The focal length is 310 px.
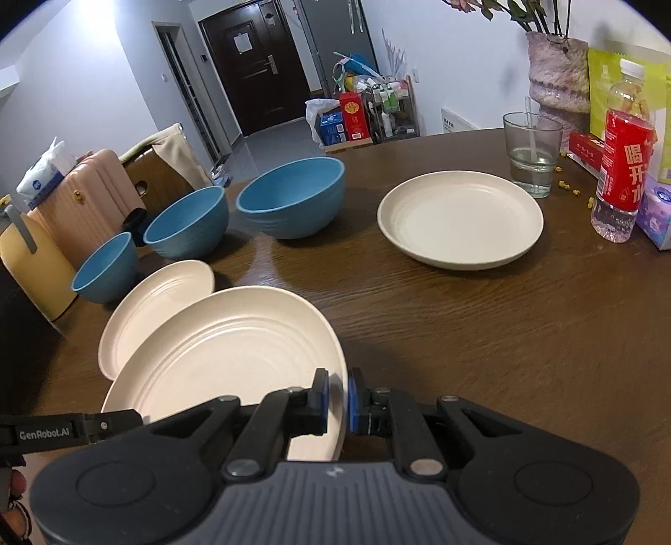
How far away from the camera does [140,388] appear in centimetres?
19.3

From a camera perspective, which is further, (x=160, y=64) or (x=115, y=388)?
(x=160, y=64)

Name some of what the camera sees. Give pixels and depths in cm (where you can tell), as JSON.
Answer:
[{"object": "red-labelled bottle", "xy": [625, 168]}, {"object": "pink suitcase", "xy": [92, 189], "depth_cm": 47.2}, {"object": "glass", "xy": [531, 153]}]

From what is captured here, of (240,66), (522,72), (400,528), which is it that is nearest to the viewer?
(400,528)

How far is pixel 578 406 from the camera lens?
17.8cm

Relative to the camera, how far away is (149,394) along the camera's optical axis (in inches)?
7.62

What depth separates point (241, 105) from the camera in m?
3.978

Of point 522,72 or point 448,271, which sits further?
point 522,72

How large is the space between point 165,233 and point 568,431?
1.941ft

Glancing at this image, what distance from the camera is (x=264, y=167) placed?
9.822 feet

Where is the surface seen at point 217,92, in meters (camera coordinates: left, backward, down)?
(1.759, -3.575, -3.067)

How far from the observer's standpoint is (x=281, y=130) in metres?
3.957

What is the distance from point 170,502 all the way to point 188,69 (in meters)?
4.568

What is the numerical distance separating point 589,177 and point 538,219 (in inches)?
9.39

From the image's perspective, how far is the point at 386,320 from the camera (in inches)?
11.25

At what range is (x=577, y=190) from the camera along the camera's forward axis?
34.1 cm

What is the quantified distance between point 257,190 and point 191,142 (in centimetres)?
322.0

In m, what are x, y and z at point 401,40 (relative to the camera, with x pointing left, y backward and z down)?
(-0.390, -1.382, -1.601)
